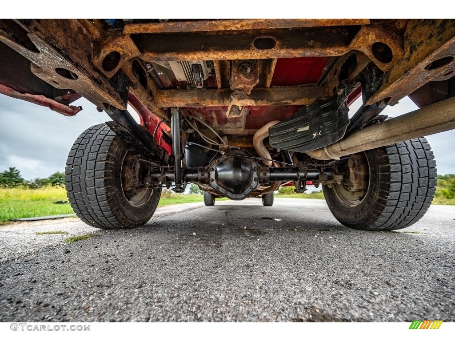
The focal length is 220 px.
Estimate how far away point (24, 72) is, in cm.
85.9
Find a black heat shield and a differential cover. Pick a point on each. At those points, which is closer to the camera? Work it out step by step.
Black heat shield: at (312, 125), depth ≈ 120.3 cm
Differential cover: at (233, 176), depth ≈ 149.1 cm
Depths: 120.3 < 149.1
Answer: black heat shield
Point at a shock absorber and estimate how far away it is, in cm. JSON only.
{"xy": [177, 148], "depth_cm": 130.9}
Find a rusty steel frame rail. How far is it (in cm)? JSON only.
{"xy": [240, 24], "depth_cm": 74.5}
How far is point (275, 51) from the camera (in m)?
0.839
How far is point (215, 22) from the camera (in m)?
0.750
